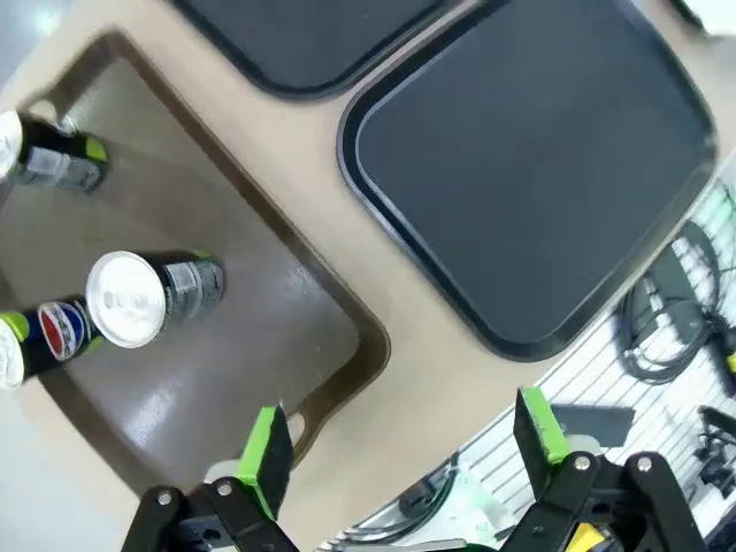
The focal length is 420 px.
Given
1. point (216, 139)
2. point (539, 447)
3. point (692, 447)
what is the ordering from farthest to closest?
point (692, 447)
point (216, 139)
point (539, 447)

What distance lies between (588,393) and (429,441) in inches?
11.46

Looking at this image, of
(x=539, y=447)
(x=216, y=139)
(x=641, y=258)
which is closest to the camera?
(x=539, y=447)

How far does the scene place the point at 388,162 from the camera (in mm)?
315

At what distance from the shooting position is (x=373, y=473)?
34.7 centimetres

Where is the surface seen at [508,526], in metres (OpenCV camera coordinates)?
(0.200, 0.348, 0.499)

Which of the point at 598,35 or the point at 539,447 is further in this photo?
the point at 598,35

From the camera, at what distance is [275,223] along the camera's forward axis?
0.316 m

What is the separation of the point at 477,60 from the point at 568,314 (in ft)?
0.758

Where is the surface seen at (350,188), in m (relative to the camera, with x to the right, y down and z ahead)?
(-0.014, -0.073, 0.318)

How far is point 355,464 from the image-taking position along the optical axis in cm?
34.5

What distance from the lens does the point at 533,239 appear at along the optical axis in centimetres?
32.6

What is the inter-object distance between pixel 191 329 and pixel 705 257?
0.678 meters

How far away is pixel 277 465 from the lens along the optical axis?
0.114m

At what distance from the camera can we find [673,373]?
0.496m

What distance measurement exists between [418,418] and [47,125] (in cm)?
37.5

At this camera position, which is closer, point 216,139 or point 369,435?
point 216,139

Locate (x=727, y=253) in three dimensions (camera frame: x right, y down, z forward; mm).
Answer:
(572, -45, 484)

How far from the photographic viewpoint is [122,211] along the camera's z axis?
310 mm

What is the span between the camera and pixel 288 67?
30.3 cm

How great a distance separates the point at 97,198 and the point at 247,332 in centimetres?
18.2

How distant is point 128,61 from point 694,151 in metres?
0.553

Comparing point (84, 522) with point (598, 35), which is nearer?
point (598, 35)
